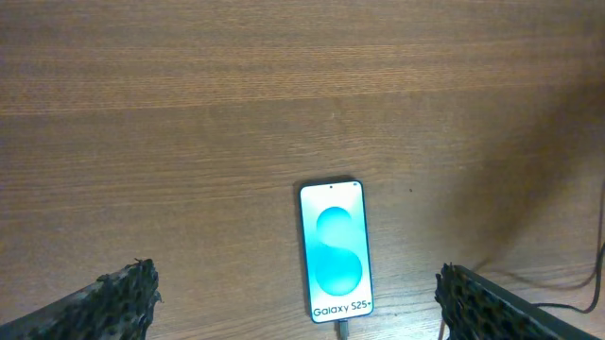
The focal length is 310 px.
Measured across, the phone comes to 7.3 centimetres.
Measured end to end, the phone is approximately 15.7 centimetres.
The camera sees the phone at a depth of 35.2 centimetres.
